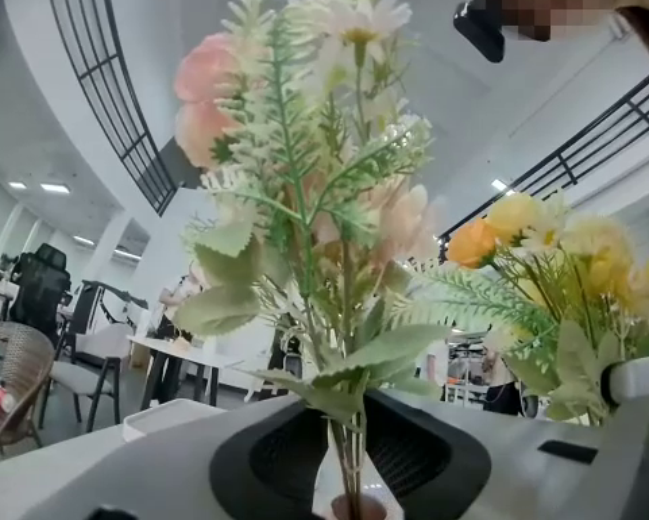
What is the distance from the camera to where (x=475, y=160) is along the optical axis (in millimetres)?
3615

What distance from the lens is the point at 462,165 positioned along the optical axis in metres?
3.828

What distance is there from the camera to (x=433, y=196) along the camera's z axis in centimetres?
461.6

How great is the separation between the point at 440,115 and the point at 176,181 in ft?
16.748

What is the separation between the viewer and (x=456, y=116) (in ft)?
10.106

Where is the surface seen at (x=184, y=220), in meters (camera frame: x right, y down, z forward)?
(-2.513, -0.763, 3.356)

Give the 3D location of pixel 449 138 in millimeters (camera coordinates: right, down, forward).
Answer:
(2442, -2551, 3471)

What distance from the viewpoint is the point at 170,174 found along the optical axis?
10.790ft

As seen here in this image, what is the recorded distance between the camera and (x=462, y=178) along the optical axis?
160.20 inches

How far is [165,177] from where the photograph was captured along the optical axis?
316.1 cm

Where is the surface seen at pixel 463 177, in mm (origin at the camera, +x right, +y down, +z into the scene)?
(3127, -2010, 4030)

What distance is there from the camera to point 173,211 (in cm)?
335.4

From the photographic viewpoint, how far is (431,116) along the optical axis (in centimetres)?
326.0
